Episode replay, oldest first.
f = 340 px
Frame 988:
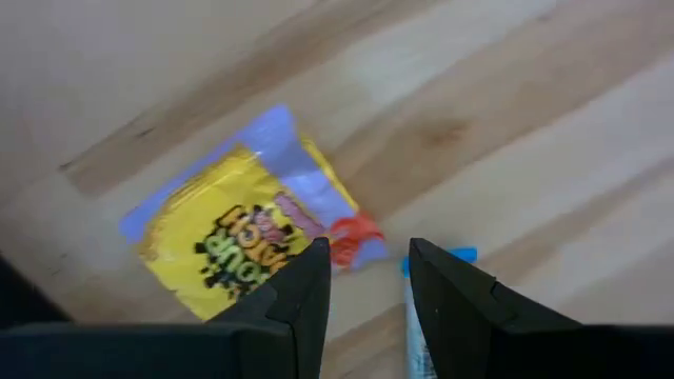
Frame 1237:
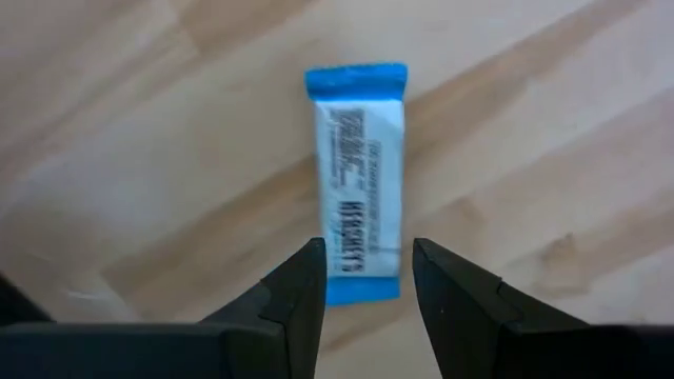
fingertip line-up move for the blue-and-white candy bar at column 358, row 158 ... Left 0 inches, then up 1 inch
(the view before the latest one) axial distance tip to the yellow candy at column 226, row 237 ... 1 inch
